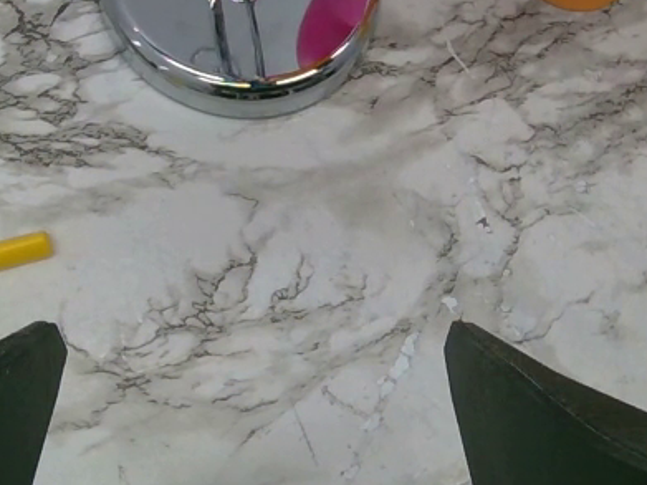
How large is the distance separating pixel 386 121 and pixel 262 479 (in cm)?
18.9

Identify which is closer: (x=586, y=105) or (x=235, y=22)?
(x=235, y=22)

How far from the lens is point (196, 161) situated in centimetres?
31.8

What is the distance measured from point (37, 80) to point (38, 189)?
0.185ft

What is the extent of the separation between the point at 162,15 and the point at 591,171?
24.0 cm

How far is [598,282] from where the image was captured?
34.7cm

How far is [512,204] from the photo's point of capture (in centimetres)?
34.8

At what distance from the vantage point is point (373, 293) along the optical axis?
1.053ft

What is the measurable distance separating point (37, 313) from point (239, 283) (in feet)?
0.306

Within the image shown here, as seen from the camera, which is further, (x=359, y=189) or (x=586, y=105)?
(x=586, y=105)

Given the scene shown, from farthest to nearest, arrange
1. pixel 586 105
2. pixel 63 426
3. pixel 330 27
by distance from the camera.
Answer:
pixel 586 105
pixel 330 27
pixel 63 426

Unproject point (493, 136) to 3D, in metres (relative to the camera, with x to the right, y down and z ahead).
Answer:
(0.091, -0.057, 0.355)

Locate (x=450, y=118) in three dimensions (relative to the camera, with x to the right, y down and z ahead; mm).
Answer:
(68, -66, 352)

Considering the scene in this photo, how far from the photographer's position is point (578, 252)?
34.9cm

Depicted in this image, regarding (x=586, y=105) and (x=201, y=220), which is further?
(x=586, y=105)

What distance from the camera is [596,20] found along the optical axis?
0.387 m

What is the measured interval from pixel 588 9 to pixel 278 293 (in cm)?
24.9

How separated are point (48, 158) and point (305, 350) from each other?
0.153 meters

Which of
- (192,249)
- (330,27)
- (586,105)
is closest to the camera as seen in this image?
(192,249)

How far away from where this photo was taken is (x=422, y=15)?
36.4 centimetres

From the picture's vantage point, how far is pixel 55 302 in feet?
0.949

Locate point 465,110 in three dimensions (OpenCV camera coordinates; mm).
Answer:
(76, -71, 355)

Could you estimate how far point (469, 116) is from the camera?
1.164 feet
